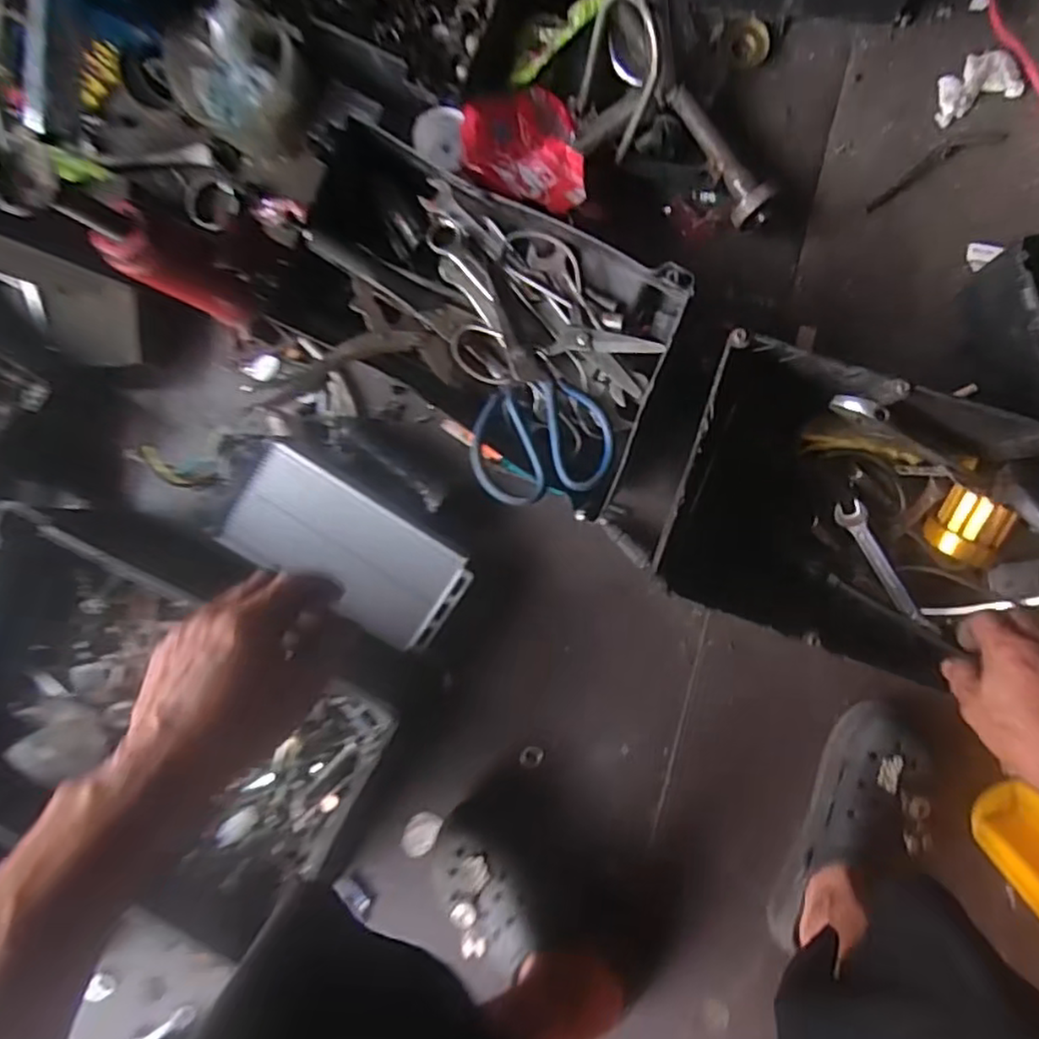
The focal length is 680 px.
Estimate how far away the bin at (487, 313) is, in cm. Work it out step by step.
Endpoints: (300, 230), (652, 394)
True size ~ 35.9 cm
Apparent size = sqrt((652 - 300)**2 + (394 - 230)**2) = 388 px
Depth = focal length * true size / apparent size = 680 * 35.9 / 388 = 62.9 cm
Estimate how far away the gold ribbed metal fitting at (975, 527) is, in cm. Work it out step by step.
Endpoints: (931, 508), (1001, 547)
True size ~ 6.8 cm
Apparent size = sqrt((1001 - 931)**2 + (547 - 508)**2) = 80 px
Depth = focal length * true size / apparent size = 680 * 6.8 / 80 = 57.8 cm
